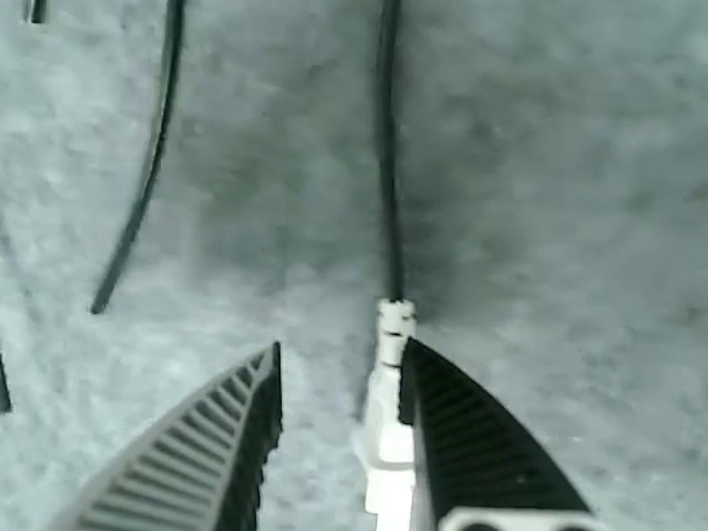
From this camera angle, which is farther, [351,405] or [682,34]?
[351,405]

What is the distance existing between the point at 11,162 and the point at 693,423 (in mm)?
180

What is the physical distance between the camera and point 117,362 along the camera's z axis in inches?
6.37

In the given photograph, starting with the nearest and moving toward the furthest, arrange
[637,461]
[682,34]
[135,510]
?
1. [135,510]
2. [682,34]
3. [637,461]

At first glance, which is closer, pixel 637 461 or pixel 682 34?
pixel 682 34

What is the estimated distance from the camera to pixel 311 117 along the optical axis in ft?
0.439

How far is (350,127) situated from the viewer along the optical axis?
13.2cm

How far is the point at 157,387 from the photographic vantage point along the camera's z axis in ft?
0.527

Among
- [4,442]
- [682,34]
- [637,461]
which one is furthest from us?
[4,442]

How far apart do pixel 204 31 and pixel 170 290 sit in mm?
64

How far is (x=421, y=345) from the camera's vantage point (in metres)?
0.121

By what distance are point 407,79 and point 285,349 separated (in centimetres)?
7.2

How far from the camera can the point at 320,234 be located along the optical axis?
0.459ft

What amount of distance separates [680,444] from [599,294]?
0.130ft

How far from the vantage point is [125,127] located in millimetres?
146

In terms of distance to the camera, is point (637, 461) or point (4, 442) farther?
point (4, 442)

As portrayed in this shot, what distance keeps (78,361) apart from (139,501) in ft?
0.312

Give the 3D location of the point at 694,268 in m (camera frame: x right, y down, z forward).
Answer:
(0.071, 0.001, 0.124)

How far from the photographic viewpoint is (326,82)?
131mm

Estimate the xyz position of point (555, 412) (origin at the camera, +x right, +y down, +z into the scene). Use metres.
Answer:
(0.047, 0.034, 0.138)

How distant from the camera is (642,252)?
4.93 inches

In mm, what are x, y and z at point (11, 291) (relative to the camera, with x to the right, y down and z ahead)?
(-97, 7, 166)

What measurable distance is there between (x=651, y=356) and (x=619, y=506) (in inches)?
1.52
